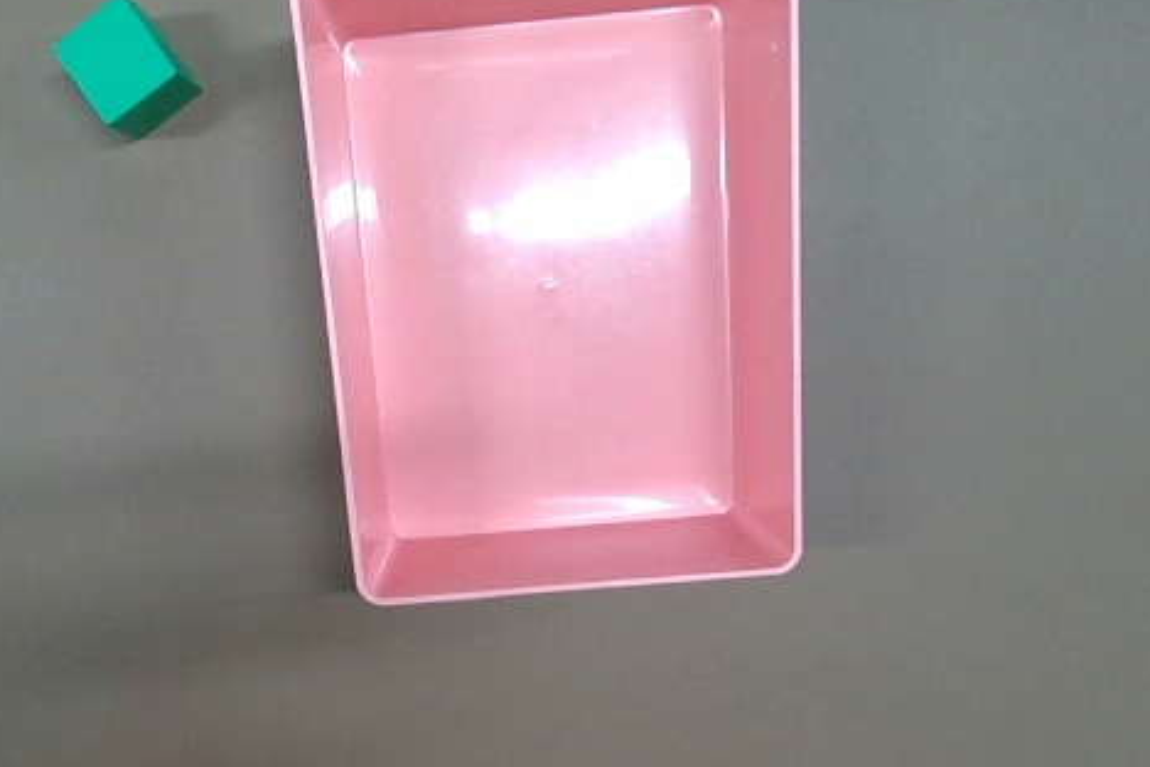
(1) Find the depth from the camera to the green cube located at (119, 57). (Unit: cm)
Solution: 50.0 centimetres
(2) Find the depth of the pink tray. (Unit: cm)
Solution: 54.6 centimetres
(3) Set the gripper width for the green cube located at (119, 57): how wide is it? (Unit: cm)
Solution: 5.1 centimetres
